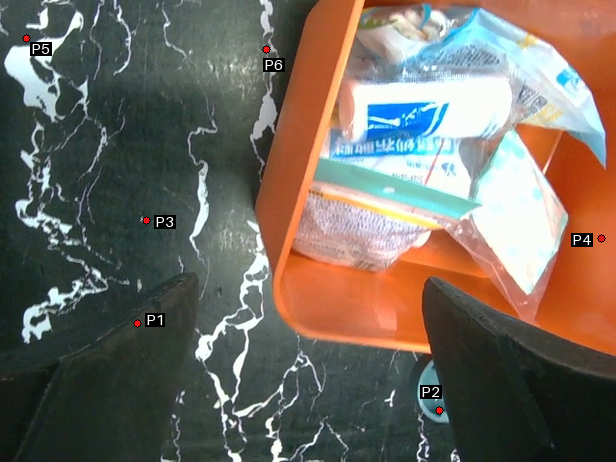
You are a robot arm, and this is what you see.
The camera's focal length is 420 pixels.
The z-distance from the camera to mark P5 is 21.9 centimetres.
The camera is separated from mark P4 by 25.5 centimetres.
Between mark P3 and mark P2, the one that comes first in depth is mark P3.
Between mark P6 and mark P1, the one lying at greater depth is mark P6.
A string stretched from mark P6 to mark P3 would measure 12.6 centimetres.
